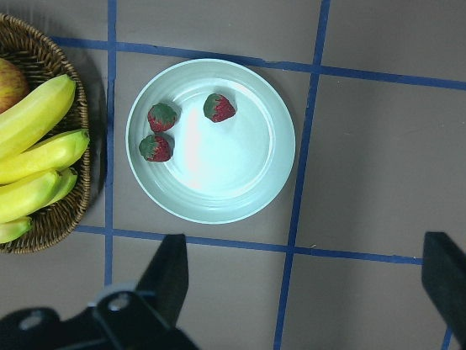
The forward offset of the plate at column 229, row 167 from the gripper's fingertips along the tool axis is 13in.
Straight-line range from the fingertips to the strawberry at column 219, row 109: 12in.
The plate at column 229, row 167 is positioned to the gripper's left.
